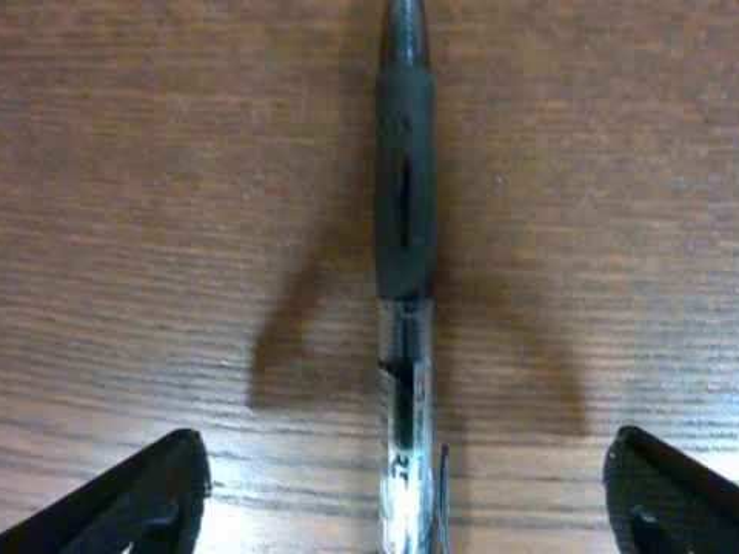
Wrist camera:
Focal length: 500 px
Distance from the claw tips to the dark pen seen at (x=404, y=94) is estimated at seven centimetres.
